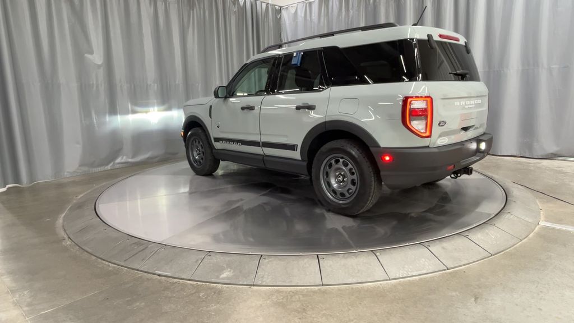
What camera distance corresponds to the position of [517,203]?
3645 mm

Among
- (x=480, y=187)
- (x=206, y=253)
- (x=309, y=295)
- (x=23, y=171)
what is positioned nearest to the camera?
(x=309, y=295)

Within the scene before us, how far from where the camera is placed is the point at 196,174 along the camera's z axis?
18.0ft

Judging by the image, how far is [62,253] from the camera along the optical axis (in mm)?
3057

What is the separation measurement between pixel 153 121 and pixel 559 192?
685cm

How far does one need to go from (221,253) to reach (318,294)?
0.89 metres

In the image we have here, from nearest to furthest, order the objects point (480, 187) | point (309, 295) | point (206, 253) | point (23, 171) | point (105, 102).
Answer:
1. point (309, 295)
2. point (206, 253)
3. point (480, 187)
4. point (23, 171)
5. point (105, 102)

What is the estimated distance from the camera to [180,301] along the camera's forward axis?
7.49 feet

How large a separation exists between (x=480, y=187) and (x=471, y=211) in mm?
989

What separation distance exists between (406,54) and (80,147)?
5.69 m

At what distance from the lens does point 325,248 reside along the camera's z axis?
9.29ft

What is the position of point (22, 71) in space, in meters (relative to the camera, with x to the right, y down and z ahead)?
(-4.05, -1.38, 5.27)

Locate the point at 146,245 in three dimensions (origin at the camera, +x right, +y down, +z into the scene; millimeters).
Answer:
(-1219, 729, 2977)

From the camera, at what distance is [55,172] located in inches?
229

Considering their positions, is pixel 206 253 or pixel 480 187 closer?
pixel 206 253

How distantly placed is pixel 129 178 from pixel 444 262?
477 centimetres

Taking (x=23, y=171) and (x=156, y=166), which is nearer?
(x=23, y=171)

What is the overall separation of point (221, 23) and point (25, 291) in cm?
696

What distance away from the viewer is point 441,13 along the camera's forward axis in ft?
21.7

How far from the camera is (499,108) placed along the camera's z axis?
6293 mm

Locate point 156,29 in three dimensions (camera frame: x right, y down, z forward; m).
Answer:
(-2.64, -2.66, 6.95)

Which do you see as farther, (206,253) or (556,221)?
(556,221)

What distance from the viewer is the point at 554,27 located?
5734mm
